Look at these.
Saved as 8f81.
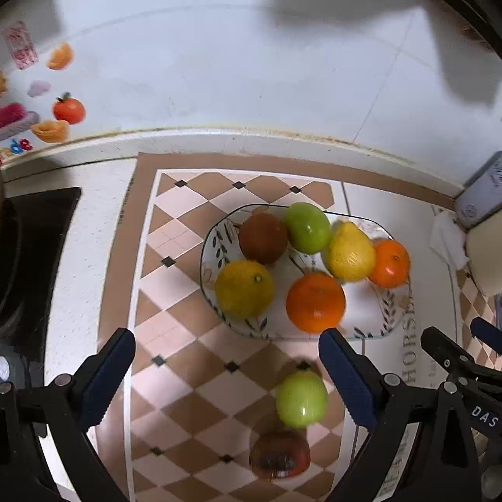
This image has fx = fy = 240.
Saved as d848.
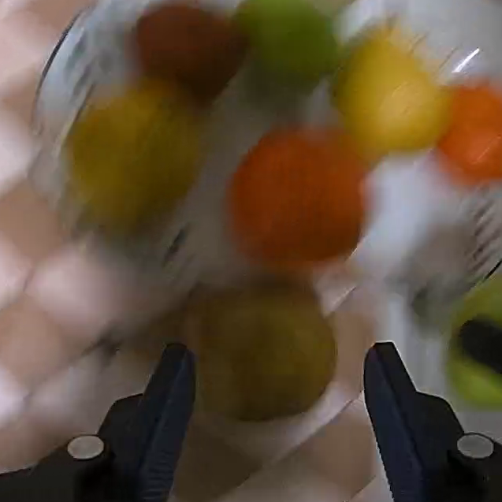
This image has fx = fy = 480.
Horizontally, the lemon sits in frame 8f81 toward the right.
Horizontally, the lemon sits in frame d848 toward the left.
